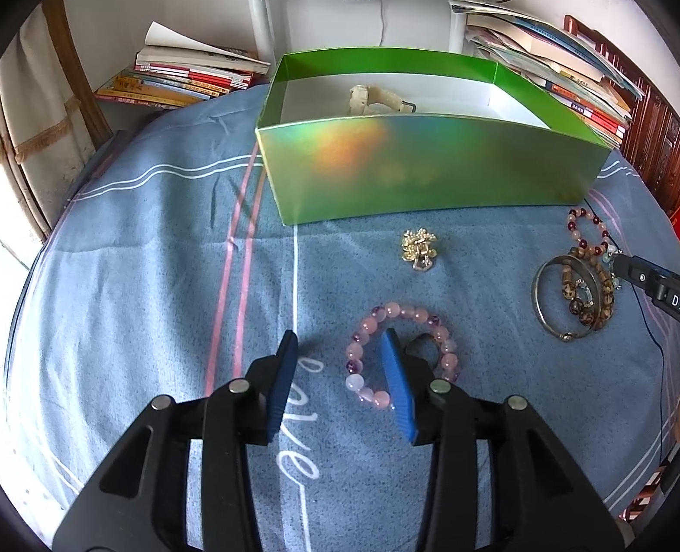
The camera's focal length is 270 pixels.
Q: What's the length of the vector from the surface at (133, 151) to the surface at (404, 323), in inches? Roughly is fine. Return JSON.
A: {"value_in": 17}
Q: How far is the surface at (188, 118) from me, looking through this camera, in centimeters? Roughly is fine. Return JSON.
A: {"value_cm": 30}
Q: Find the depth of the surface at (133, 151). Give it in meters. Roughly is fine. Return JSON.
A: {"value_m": 0.28}
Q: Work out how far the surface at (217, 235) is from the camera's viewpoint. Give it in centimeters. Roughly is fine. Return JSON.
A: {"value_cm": 17}
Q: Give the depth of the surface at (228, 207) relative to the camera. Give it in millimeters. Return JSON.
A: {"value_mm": 189}
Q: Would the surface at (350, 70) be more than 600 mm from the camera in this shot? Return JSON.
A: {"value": false}
